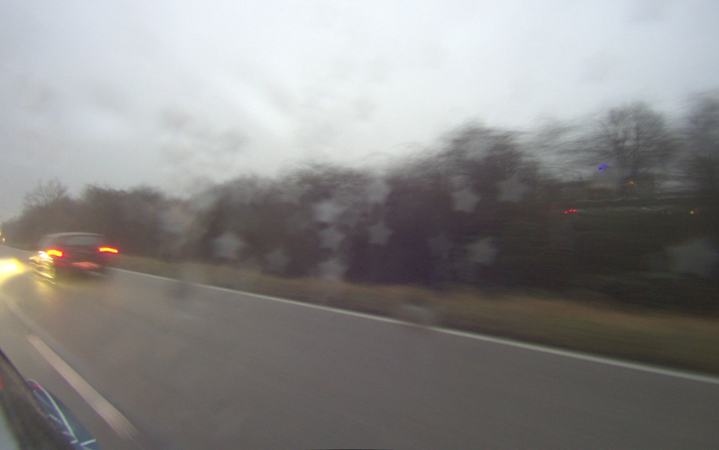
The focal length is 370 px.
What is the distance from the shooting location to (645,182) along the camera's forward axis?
7688mm

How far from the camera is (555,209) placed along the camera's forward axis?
914cm

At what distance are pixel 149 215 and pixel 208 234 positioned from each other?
29.7 feet

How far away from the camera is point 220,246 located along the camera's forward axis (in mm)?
18395

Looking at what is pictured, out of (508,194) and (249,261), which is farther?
(249,261)

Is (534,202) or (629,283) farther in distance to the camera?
(534,202)

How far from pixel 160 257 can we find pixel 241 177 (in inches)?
287

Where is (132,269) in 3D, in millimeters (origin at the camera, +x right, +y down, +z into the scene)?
(-6214, 1254, 10453)

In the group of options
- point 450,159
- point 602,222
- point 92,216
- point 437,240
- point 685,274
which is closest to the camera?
point 685,274

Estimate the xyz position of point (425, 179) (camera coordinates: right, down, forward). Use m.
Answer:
(2.63, -1.60, 13.69)

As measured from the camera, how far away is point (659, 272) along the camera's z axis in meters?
7.09

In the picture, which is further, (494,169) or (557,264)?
(494,169)

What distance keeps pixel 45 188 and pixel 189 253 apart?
265 ft

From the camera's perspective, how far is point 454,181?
11.5m

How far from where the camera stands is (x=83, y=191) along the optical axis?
130ft

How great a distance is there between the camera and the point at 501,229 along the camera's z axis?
30.8 ft

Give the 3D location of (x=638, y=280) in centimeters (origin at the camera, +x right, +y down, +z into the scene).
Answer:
(501, 97, 657)

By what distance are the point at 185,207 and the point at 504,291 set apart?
2191cm

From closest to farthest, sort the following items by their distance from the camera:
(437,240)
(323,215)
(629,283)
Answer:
1. (629,283)
2. (437,240)
3. (323,215)

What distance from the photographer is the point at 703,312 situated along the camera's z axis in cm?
695

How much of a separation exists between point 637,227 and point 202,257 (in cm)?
1806

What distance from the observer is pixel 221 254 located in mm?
19067

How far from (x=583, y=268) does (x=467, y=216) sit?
9.77ft
